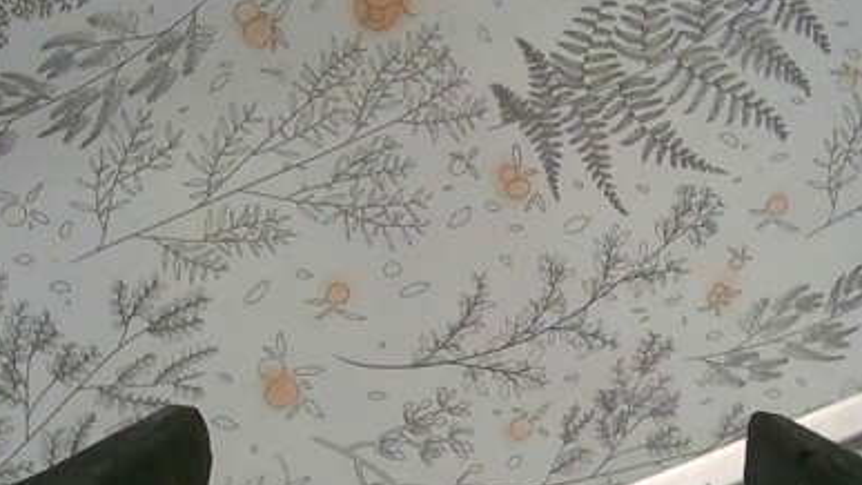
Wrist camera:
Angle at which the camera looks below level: 82°
